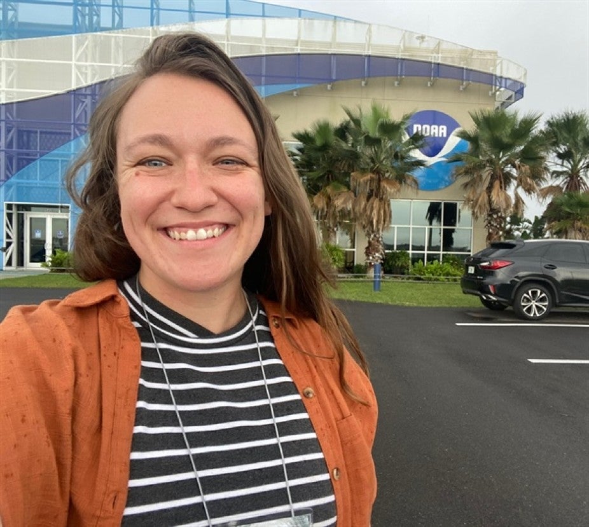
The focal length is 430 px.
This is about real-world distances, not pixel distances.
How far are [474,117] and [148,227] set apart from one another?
16.5 m

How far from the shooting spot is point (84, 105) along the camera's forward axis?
17609mm

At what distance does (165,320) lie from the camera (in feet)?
3.80

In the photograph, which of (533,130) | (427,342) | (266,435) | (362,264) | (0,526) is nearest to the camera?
(0,526)

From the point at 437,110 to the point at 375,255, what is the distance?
8081mm

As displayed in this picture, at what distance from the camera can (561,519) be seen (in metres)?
2.35

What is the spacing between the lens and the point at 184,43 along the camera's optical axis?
1169mm

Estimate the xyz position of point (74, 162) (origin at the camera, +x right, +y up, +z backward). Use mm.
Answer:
(-692, 318, -1363)

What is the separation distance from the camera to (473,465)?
292 centimetres

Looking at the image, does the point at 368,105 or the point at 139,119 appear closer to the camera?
the point at 139,119

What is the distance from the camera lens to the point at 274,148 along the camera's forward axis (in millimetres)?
1265

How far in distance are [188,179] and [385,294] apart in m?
11.5

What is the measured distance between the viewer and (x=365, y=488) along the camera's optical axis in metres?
1.21

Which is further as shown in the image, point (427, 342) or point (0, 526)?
point (427, 342)

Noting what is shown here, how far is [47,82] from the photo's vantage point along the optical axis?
17.5 meters

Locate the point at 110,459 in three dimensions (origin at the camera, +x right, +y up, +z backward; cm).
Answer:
(-39, -41, -91)

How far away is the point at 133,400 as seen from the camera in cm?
99

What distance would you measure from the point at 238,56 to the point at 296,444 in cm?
1927

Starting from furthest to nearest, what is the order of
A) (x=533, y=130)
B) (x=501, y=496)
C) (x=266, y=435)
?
(x=533, y=130), (x=501, y=496), (x=266, y=435)

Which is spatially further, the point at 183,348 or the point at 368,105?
the point at 368,105

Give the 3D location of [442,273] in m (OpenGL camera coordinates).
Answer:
(5.63, -0.36, -16.52)

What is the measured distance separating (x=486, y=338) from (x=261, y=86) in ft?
48.4

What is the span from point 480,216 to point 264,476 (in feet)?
54.3
